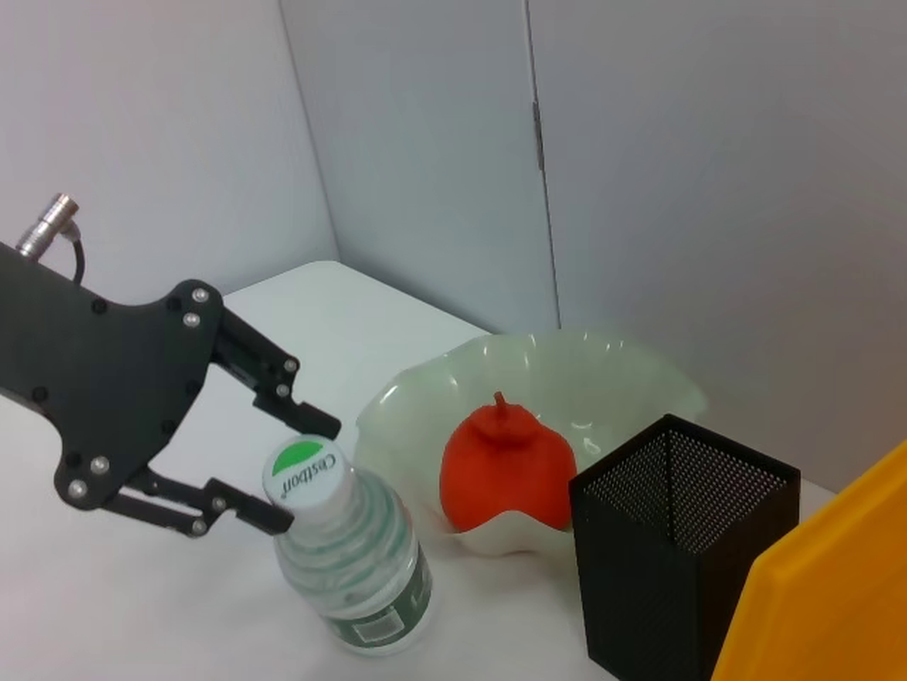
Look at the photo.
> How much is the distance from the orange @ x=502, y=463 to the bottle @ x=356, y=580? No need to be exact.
12 cm.
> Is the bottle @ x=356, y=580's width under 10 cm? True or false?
True.
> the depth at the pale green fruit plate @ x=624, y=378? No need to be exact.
58 cm.
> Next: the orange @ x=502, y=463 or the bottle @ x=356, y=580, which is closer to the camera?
The bottle.
